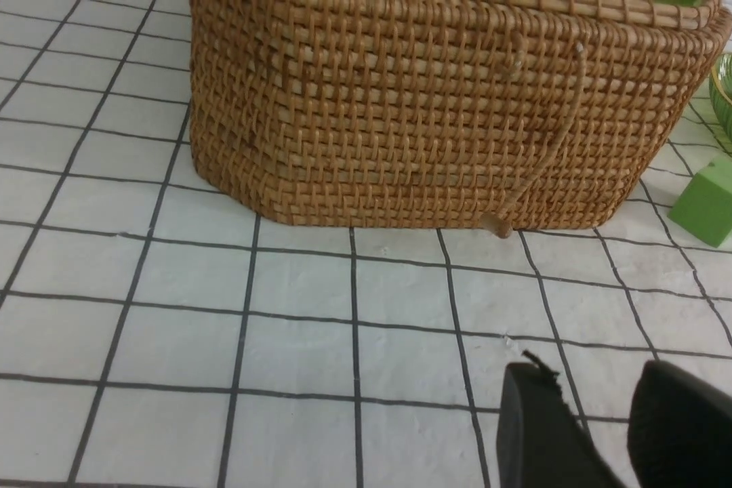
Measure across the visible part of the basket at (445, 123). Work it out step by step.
Real span ≈ 24.9 cm
Edge pixels: (190, 118), (679, 118)
Span in the image = 679 - 190 = 489 px
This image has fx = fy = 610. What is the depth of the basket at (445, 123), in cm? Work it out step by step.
Distance from the camera = focal length · real span / span in the image = 610 · 24.9 / 489 = 31.1 cm
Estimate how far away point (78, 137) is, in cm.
34.7
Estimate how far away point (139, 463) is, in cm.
22.1
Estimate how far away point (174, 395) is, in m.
0.24
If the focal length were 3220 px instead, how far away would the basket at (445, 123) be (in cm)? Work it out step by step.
Distance from the camera = focal length · real span / span in the image = 3220 · 24.9 / 489 = 164.0 cm
